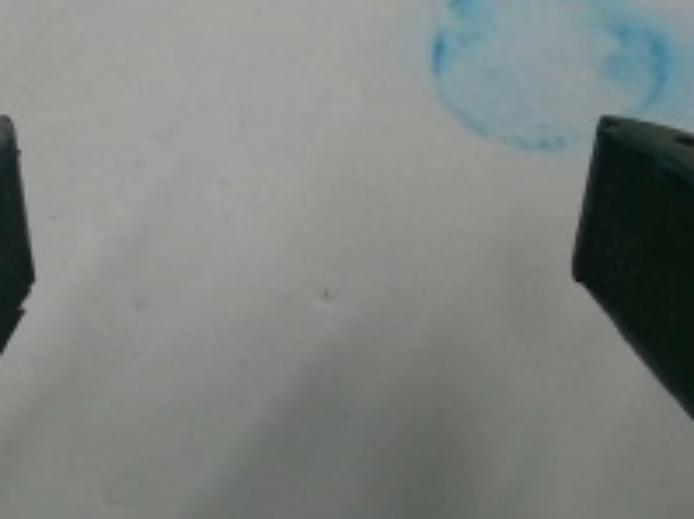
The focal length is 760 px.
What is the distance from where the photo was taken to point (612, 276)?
0.10m

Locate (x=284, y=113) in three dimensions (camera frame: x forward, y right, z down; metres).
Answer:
(0.161, -0.014, -0.031)

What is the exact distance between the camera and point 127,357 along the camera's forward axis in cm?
13.9

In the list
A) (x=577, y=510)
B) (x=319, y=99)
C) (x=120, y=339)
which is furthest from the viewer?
(x=319, y=99)

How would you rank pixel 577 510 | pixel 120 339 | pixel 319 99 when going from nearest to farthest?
pixel 577 510 → pixel 120 339 → pixel 319 99

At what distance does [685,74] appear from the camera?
15.3 centimetres

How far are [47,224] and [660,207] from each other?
118 mm

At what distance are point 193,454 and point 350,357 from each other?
0.03 metres

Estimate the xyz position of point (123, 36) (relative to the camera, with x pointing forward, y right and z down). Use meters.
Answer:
(0.178, -0.055, -0.055)

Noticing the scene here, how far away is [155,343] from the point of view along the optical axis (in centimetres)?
13.9

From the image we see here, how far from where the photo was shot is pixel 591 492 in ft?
0.39

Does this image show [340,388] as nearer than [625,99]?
Yes

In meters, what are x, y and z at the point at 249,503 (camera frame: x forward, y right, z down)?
(0.124, -0.016, 0.040)

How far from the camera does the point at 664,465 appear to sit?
0.397 ft

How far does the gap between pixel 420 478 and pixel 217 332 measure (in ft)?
0.14

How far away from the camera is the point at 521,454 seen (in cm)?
12.4

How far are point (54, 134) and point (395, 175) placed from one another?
7.9 cm

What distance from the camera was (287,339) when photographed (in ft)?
0.45

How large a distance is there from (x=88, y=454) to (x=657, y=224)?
0.321ft

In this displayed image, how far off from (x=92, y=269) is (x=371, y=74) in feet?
0.23

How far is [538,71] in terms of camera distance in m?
0.16

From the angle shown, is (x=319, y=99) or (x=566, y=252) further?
(x=319, y=99)

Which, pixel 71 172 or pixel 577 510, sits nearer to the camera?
pixel 577 510
